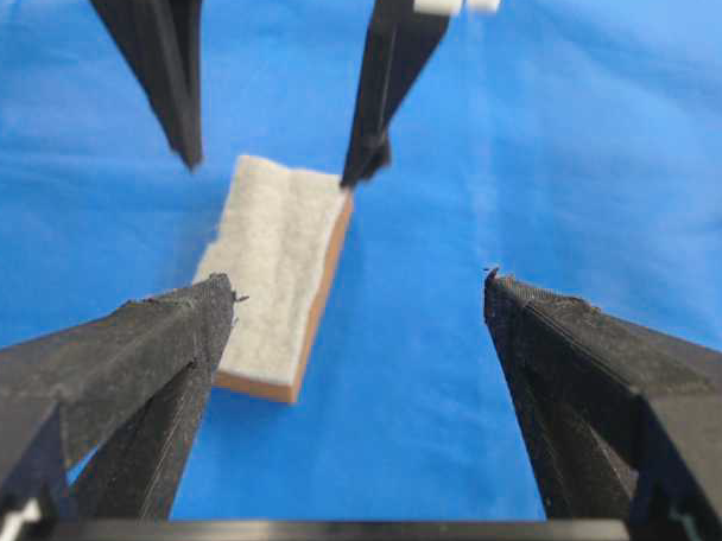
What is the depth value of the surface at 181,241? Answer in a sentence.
It's 392 mm away.
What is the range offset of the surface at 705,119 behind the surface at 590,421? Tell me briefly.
340 mm, approximately.
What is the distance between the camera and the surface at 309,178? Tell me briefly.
Looks like 364 mm.
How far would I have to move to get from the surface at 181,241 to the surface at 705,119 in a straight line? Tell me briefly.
Around 313 mm, point to point.
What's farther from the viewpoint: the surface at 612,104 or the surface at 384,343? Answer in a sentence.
I'd go with the surface at 612,104.
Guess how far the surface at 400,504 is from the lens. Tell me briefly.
332 mm or so.
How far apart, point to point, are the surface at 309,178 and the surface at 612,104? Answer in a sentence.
It comes to 204 mm.
